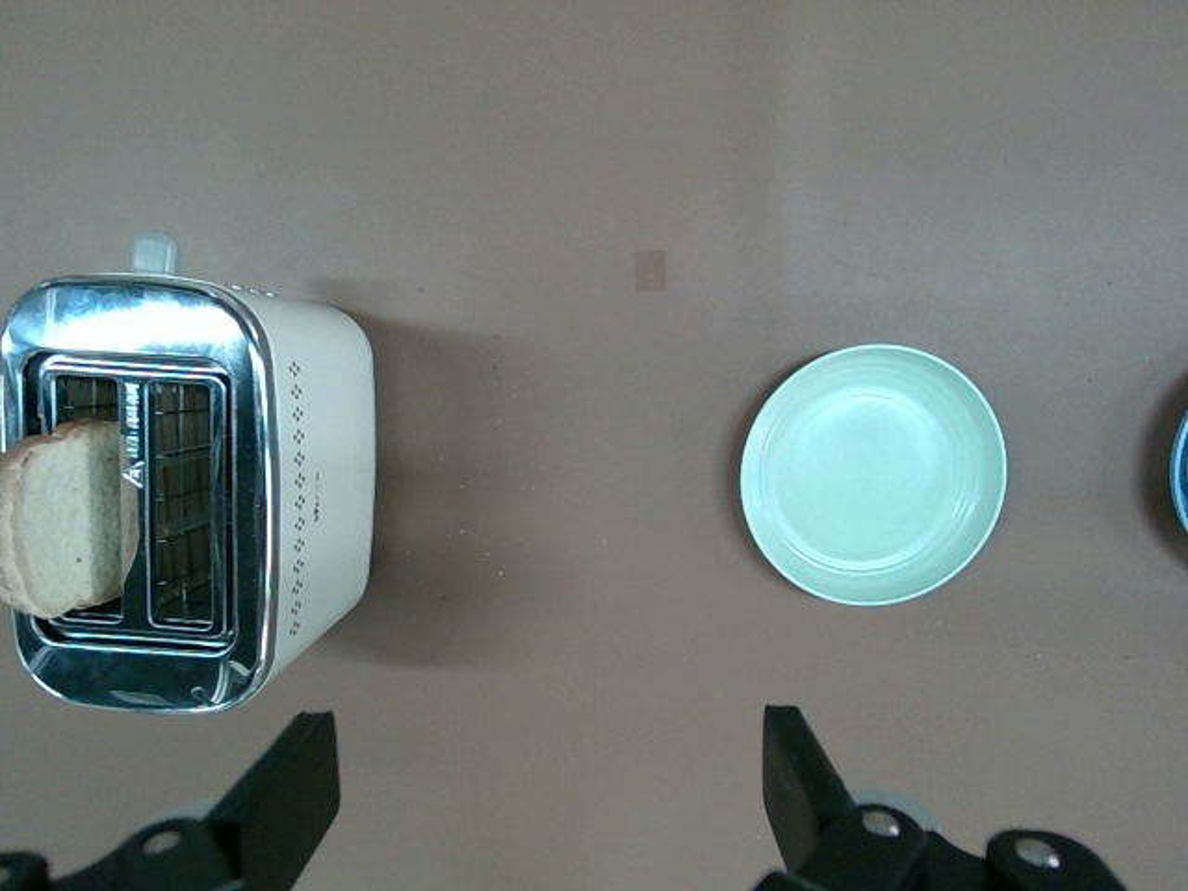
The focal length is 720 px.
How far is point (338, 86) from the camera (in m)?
0.54
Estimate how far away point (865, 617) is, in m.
0.57
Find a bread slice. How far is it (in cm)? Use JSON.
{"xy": [67, 509], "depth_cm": 38.3}
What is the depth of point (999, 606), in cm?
56.9
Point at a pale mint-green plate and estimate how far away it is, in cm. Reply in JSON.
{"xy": [877, 450], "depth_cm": 54.9}
